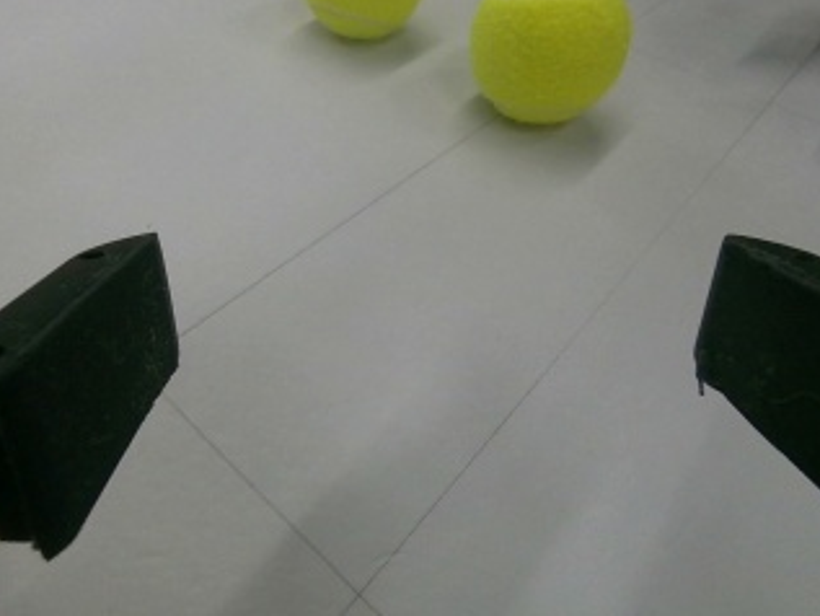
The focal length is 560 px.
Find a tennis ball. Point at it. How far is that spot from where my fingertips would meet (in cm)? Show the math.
Where the fingertips would meet: pixel (425, 281), depth ≈ 10.8 cm
Tennis ball: pixel (547, 40), depth ≈ 21.4 cm
Forward = object depth − fingertip depth = 21.4 − 10.8 = 10.6 cm
Right of the fingertips ≈ 5.1 cm
Down from the fingertips ≈ -9.7 cm
Distance = √(forward² + right² + down²) = √(10.6² + 5.1² + (-9.7)²) = 15.2 cm
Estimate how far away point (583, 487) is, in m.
0.150
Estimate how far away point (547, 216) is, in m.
0.221
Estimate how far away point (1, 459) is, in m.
0.059
